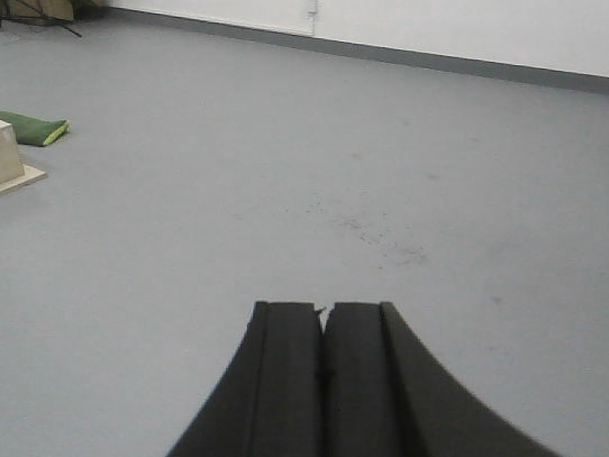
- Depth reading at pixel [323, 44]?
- 3.72 m
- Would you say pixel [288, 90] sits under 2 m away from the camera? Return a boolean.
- False
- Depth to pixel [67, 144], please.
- 2.43 m
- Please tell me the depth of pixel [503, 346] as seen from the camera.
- 1.35 m
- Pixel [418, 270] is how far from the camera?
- 1.62 m
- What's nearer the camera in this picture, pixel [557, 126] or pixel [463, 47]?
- Pixel [557, 126]
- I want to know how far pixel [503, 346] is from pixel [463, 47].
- 2.37 m
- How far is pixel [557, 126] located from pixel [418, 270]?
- 1.40 m
